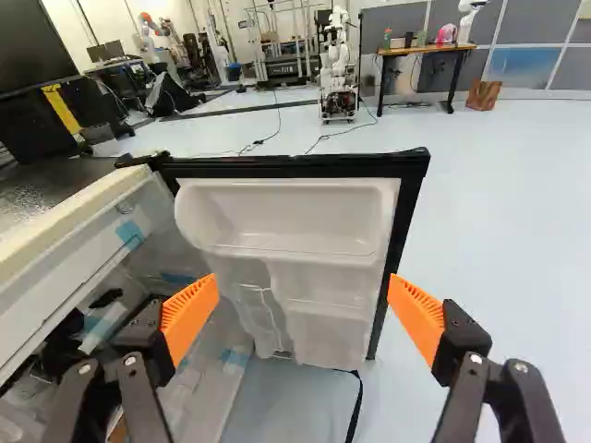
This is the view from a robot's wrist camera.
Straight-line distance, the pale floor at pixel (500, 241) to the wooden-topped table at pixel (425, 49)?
2.68 m
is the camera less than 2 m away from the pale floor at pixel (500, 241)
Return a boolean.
True
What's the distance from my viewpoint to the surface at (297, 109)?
3.86 m
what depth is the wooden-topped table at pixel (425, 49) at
2.63 m
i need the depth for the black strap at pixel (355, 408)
0.72 m
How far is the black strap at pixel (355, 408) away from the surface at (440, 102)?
3.94 m
